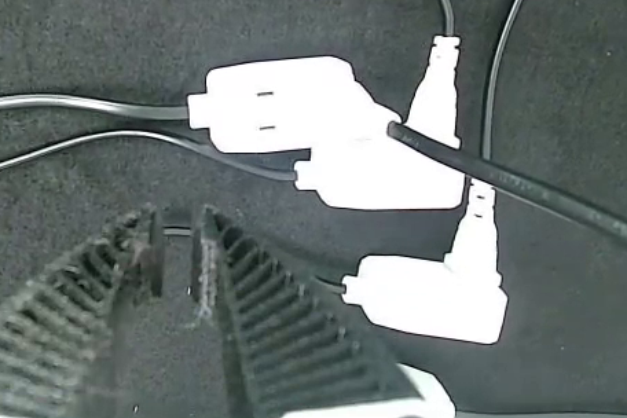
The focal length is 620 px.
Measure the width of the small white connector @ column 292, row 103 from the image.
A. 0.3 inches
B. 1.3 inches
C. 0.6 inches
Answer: B
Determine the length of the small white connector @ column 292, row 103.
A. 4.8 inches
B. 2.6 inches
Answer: B
